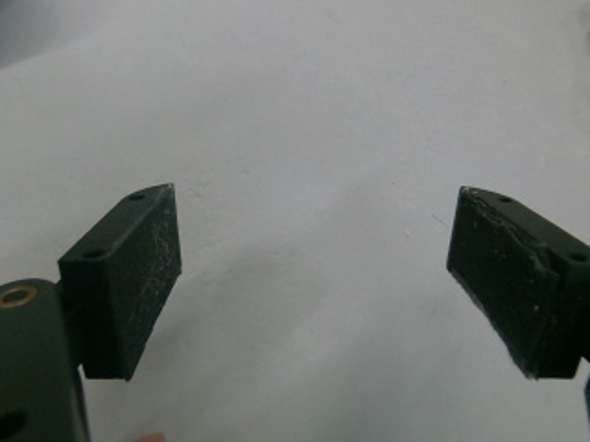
Q1. closer to camera: the point at 257,415 or the point at 141,104?
A1. Comparing how far the point at 257,415 and the point at 141,104 are from the camera, the nearer is the point at 257,415.

Q2. Estimate depth: the point at 141,280. Use cm.
A2. The scene depth at the point at 141,280 is 8.2 cm.

Q3. Report the depth value at the point at 290,183. Use cm.
A3. The camera sees the point at 290,183 at a depth of 14.5 cm.

Q4. So how far away from us is the point at 561,216 in this picture (cm)?
A4. The distance from the camera to the point at 561,216 is 16.1 cm.

Q5. From the camera, how far is the point at 338,115 (cm)?
A5. The point at 338,115 is at a depth of 16.3 cm.

Q6. Distance of the point at 139,131 from the lens (cm)?
A6. The image puts the point at 139,131 at a depth of 14.3 cm.

Q7. How far would I have to move to get from the point at 139,131 to the point at 141,104 in a straight line (cm)?
A7. Between the point at 139,131 and the point at 141,104, the distance is 1.3 cm.

